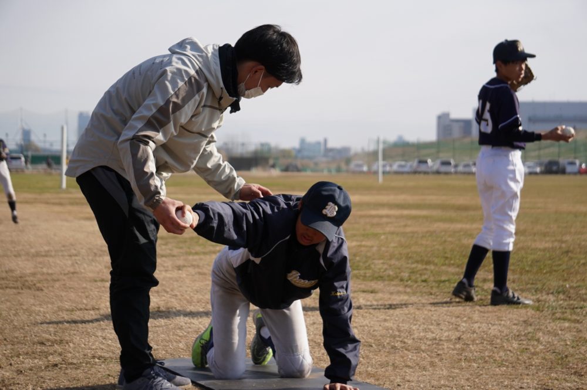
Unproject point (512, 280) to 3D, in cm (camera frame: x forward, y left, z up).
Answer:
(753, -229, -89)

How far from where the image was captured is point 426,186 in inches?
1494

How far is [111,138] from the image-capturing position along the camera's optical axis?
3.51 m

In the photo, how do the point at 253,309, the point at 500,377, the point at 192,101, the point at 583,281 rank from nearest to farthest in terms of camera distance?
the point at 192,101
the point at 500,377
the point at 253,309
the point at 583,281

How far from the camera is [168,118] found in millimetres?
3291

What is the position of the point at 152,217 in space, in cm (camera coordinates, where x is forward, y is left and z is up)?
(369, 72, -11)

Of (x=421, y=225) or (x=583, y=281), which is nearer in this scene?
(x=583, y=281)

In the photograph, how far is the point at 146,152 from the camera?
10.6 ft

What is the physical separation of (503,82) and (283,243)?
367 centimetres

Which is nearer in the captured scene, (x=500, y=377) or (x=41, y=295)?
(x=500, y=377)

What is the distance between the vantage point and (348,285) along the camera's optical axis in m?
3.64

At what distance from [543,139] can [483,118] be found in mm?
553

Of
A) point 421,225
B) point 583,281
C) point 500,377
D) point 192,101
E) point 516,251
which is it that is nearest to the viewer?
point 192,101

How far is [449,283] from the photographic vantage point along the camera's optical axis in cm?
732

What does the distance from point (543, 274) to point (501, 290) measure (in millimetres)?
1893

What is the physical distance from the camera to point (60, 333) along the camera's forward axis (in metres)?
5.02

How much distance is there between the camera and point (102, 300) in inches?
249

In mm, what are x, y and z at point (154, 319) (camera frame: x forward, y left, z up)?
(5590, 1080, -964)

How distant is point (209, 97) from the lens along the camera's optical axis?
3518mm

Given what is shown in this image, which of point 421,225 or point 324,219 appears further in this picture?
point 421,225

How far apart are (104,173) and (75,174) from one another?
17cm

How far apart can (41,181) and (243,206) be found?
35.3m

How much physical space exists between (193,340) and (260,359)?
699 millimetres
